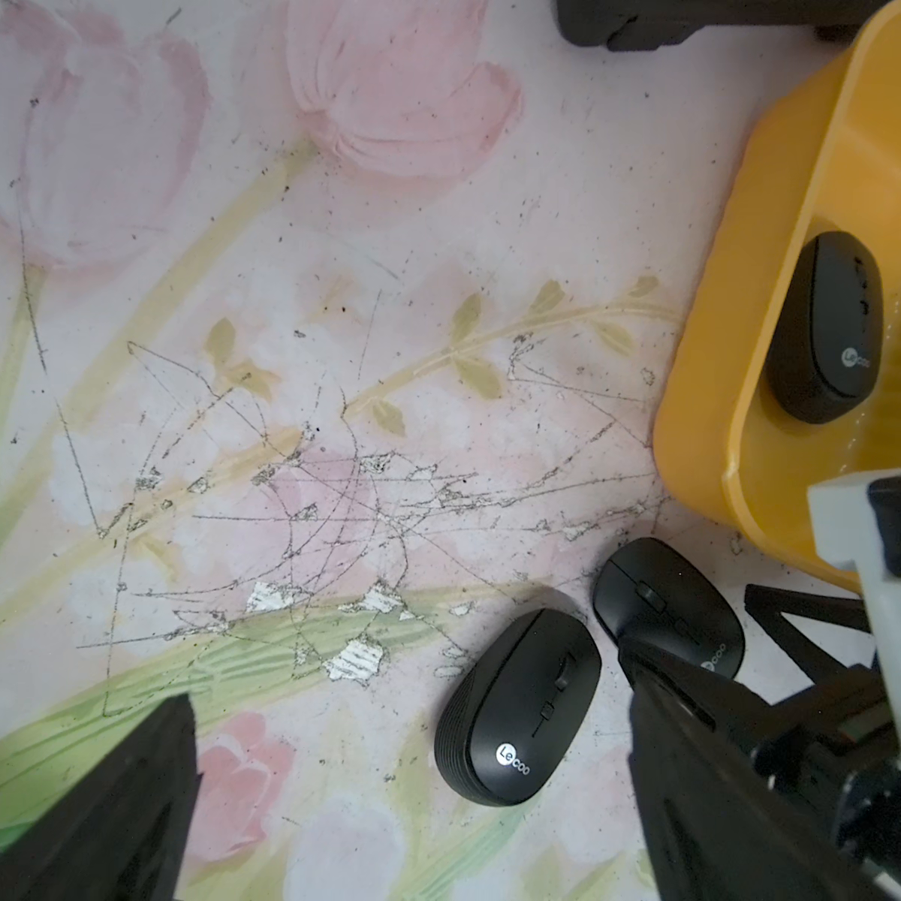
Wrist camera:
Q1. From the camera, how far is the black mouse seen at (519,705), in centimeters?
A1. 23.7

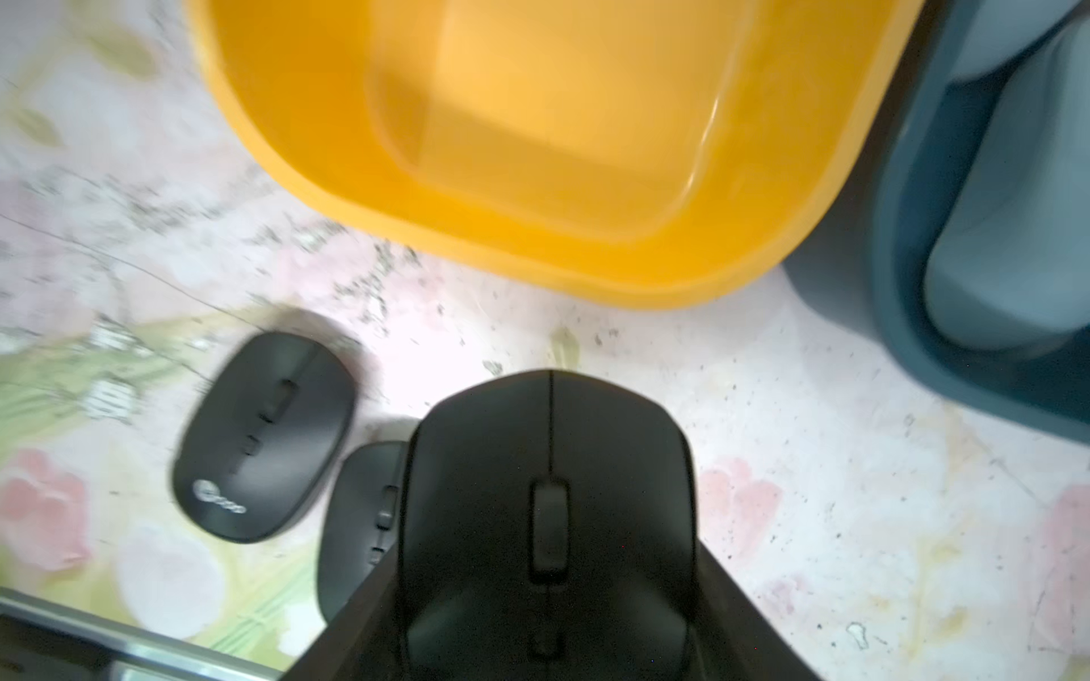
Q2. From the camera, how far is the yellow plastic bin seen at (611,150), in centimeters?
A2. 15.2

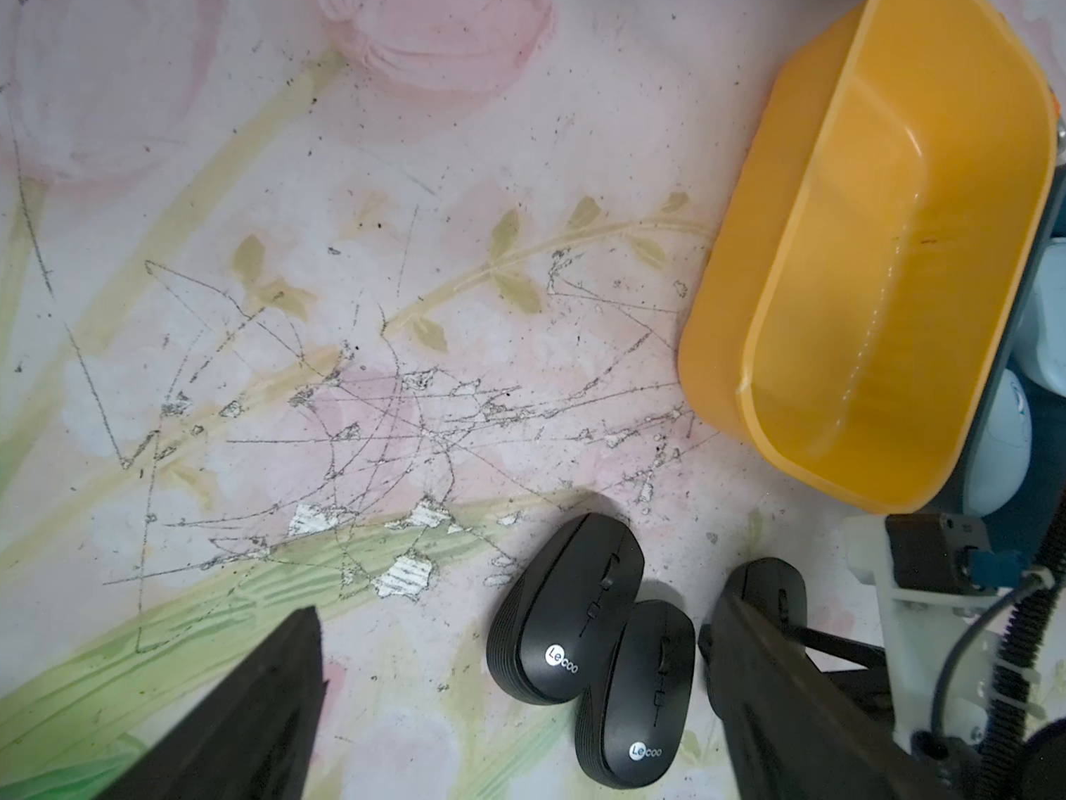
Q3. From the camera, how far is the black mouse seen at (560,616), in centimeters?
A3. 22.9

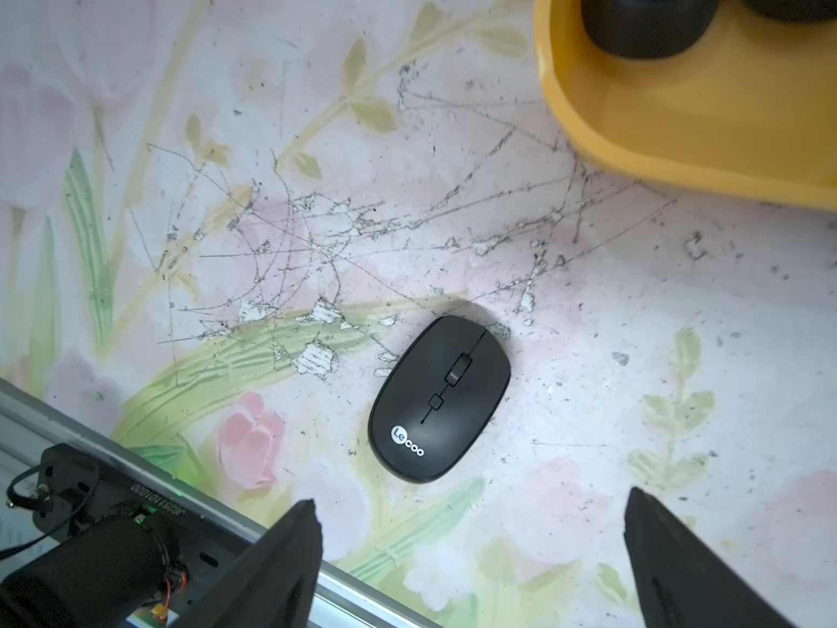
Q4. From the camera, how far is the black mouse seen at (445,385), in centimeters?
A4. 19.4

